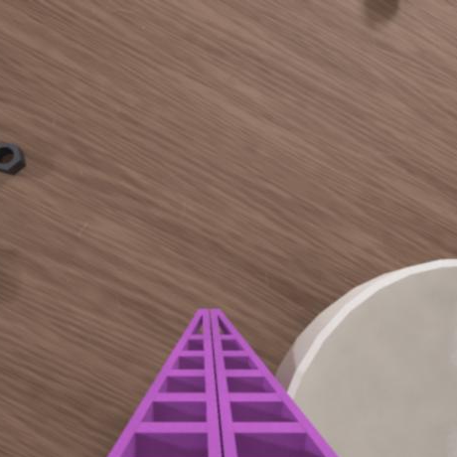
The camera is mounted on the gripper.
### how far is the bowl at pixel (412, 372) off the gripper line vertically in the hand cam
Nudge it 5.3 centimeters down.

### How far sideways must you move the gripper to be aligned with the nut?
Just about 11.9 centimeters to the left.

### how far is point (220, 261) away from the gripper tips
Something like 4.5 centimeters.

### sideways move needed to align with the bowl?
Probably 12.4 centimeters to the right.

